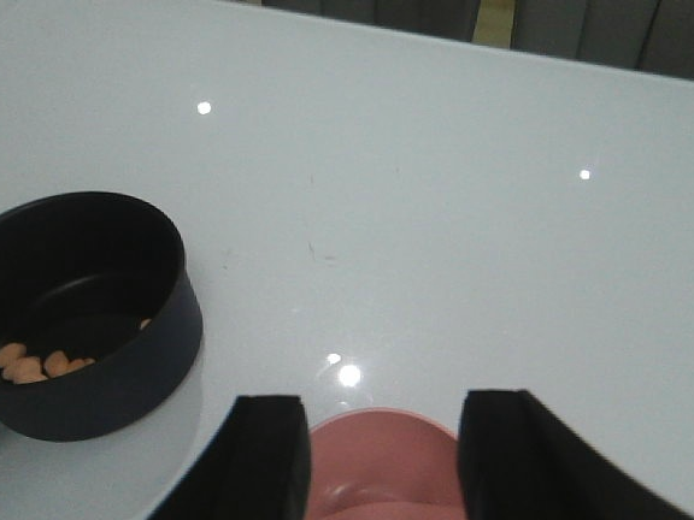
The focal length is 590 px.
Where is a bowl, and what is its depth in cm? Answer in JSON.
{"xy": [86, 265], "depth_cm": 49.6}
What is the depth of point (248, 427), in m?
0.099
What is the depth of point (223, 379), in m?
0.449
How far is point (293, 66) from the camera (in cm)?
74.8
